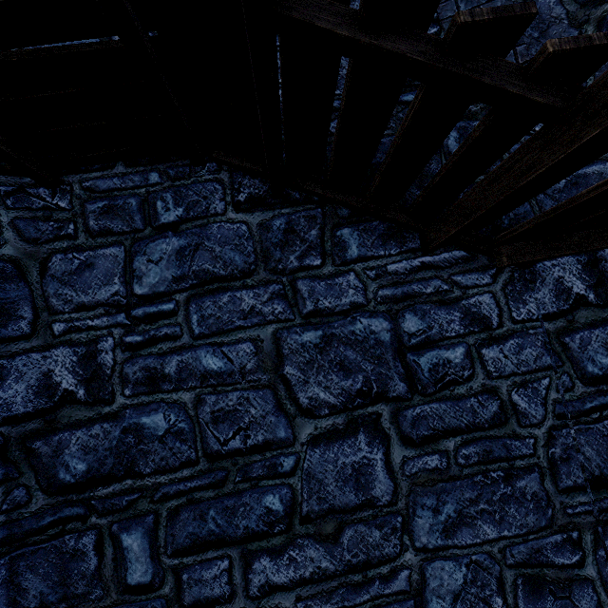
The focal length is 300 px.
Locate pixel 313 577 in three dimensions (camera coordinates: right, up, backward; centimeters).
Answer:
(7, -221, -246)

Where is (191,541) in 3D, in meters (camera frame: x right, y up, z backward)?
(-0.91, -1.92, -2.46)

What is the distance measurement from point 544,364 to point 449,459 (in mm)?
1219

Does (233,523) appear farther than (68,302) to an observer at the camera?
No

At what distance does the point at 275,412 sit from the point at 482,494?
6.17 feet

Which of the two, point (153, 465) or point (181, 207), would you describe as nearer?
point (153, 465)

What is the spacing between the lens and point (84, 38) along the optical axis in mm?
1785

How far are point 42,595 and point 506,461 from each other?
387cm

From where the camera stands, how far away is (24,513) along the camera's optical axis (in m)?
2.38

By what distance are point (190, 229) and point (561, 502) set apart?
4.03 m

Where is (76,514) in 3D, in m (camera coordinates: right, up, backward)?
(-1.84, -1.70, -2.46)

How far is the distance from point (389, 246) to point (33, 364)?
326 cm

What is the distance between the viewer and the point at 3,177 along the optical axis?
8.95ft

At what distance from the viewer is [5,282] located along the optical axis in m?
2.60

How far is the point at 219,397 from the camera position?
2.62 m

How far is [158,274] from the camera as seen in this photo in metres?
2.74

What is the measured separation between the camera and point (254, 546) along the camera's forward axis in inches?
97.3

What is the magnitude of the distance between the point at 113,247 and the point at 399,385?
112 inches

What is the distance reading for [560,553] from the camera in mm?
2541

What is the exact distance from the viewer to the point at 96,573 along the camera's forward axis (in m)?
2.41
